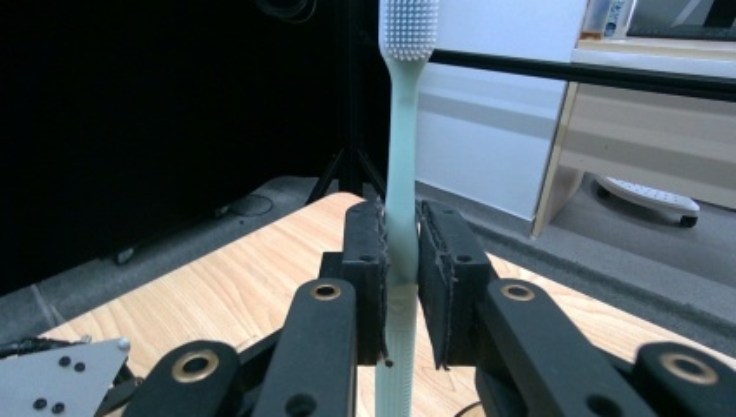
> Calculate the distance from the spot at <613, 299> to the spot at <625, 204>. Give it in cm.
78
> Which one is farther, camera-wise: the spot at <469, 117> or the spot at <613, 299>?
spot at <469, 117>
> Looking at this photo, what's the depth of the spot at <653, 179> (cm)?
123
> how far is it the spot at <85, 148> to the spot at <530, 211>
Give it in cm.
158
